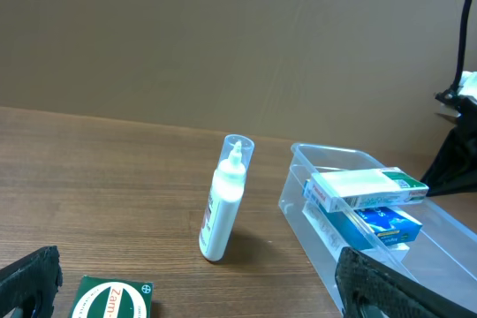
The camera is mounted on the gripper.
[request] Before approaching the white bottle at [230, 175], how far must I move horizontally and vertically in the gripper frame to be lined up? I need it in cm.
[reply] right by 2.9 centimeters, then down by 6.3 centimeters
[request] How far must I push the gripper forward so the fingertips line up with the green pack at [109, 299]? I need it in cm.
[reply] 8.4 centimeters
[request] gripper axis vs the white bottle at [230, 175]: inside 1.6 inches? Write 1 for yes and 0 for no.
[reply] 0
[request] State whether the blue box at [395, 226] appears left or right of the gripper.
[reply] right
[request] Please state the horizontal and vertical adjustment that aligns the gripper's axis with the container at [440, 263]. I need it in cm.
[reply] right by 26.1 centimeters, then down by 16.5 centimeters
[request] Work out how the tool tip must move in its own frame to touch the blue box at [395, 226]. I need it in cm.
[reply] right by 21.4 centimeters, then down by 13.1 centimeters, then forward by 17.7 centimeters
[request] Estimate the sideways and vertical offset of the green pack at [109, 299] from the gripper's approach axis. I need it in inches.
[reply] left by 2.8 inches, then down by 5.0 inches
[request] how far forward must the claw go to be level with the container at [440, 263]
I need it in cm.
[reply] 15.7 centimeters
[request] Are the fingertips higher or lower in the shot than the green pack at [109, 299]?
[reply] higher
